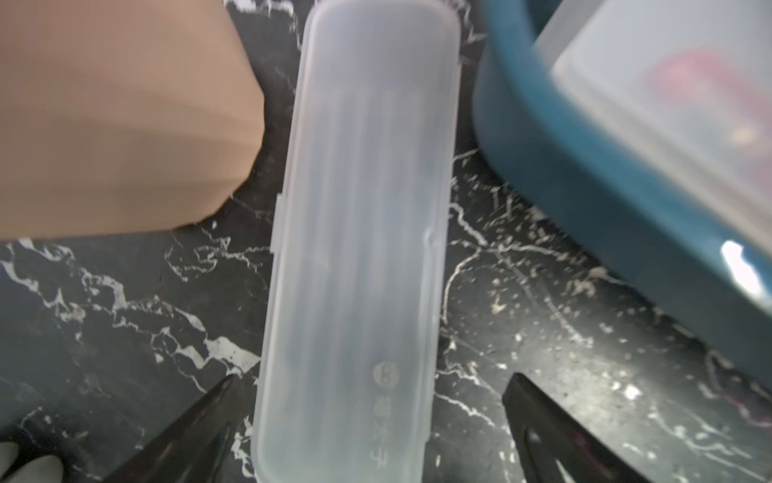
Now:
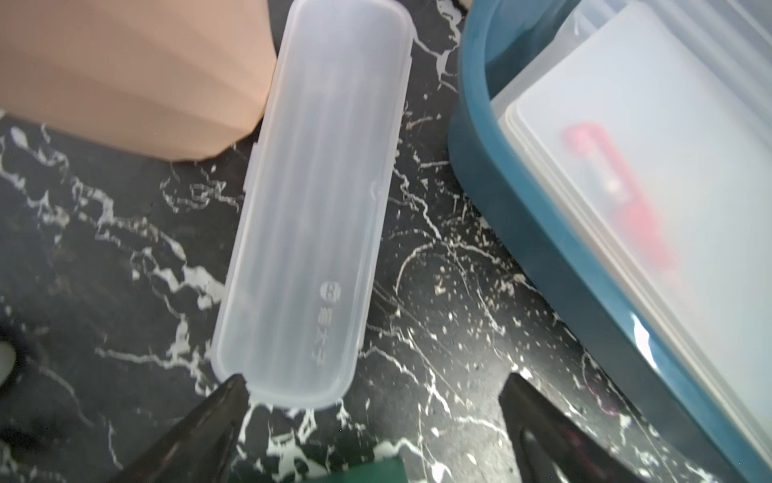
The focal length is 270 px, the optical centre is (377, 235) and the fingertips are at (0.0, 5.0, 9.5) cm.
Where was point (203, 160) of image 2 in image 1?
[203, 220]
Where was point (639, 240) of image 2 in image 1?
out of view
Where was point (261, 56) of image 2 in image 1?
[246, 95]
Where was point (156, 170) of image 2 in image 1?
[157, 242]
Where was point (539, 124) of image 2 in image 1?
[609, 73]
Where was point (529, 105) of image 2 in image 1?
[592, 50]
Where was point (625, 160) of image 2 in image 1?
[754, 88]
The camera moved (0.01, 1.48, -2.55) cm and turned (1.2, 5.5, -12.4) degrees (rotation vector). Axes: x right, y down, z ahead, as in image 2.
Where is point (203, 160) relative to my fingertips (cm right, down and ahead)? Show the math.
Match in image 1: (203, 220)
Lens distortion: small
With the camera's turn undone = (203, 220) rotated by (-1.2, -5.5, 12.4) degrees = (172, 182)
Disparity in x = 172 − 203 = -31 px
Pixels from centre = 172 − 377 = -205 px
Depth = (focal length × move right − pixels from centre × move ahead) ÷ disparity = (270 × 0.01 − (-205) × (-2.55)) ÷ (-31) = (2.7 − 522.75) ÷ (-31) = -520.05 ÷ (-31) = 16.8 cm
Right of the camera ≈ -10.8 cm
Down from the camera ≈ -4.4 cm
From the fingertips = (right, down, depth) − fingertips = (-10.8, -4.4, 16.8) − (0.0, 5.0, 9.5) = (-10.8, -9.4, 7.3) cm
Would the fingertips close on that exact spot? no
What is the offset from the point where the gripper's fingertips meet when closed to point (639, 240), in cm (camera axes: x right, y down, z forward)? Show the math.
Match in image 1: out of view, so can't triangulate
Estimated depth ≈ 10.6 cm
Right of the camera = (x − centre x) × depth ÷ focal length = (639 − 377) × 10.6 ÷ 270 = 10.3 cm
Down from the camera = (y − centre y) × depth ÷ focal length = (240 − 235) × 10.6 ÷ 270 = 0.2 cm
From the fingertips = (right, down, depth) − fingertips = (10.3, 0.2, 10.6) − (0.0, 5.0, 9.5) = (10.3, -4.8, 1.1) cm
Would the fingertips close on that exact spot? no
